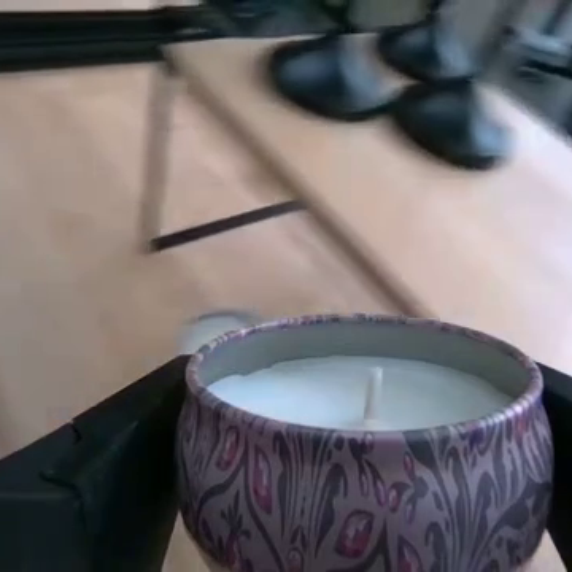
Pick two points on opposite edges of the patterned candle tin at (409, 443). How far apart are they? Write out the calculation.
True size ~ 5.6 cm
Endpoints: (177, 443), (552, 443)
Size in the image = 552 - 177 = 375 px
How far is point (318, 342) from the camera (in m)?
0.105
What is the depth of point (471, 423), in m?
0.066
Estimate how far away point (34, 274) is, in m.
0.326
